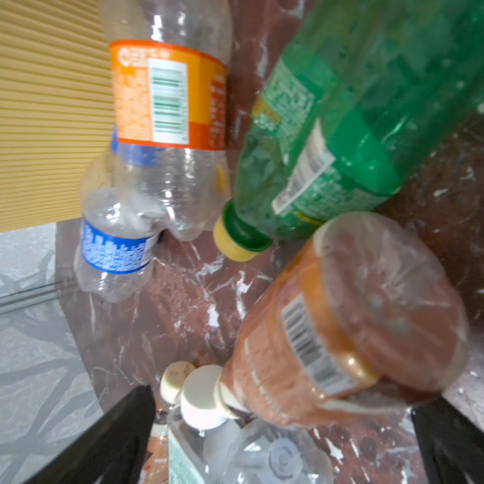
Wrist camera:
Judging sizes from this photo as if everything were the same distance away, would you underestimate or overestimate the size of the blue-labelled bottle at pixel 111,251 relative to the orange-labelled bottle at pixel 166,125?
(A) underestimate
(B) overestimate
(A) underestimate
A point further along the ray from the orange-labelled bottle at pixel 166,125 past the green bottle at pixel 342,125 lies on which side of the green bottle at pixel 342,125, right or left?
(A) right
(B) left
(A) right
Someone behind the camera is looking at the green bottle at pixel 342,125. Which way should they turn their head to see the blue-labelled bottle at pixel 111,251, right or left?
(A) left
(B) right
(A) left
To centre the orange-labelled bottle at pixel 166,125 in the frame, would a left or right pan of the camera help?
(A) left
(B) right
(A) left
